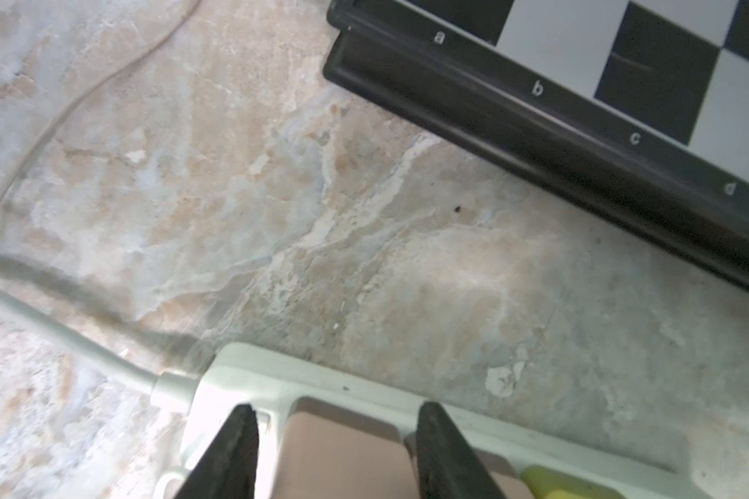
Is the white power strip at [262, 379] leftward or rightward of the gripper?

left

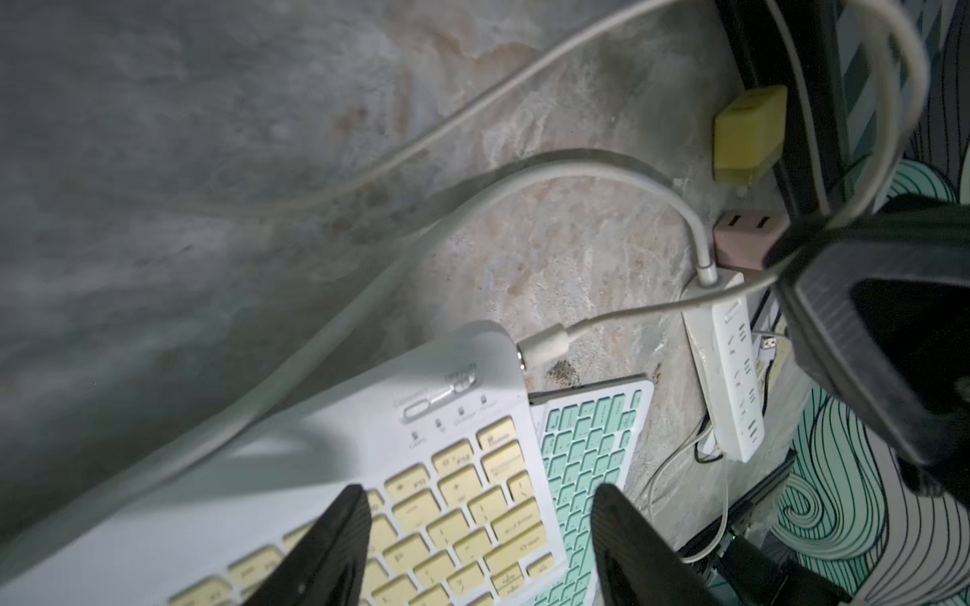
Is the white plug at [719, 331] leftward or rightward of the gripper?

right

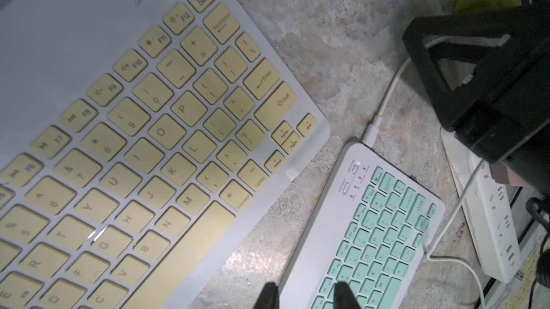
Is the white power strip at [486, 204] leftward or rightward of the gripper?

right

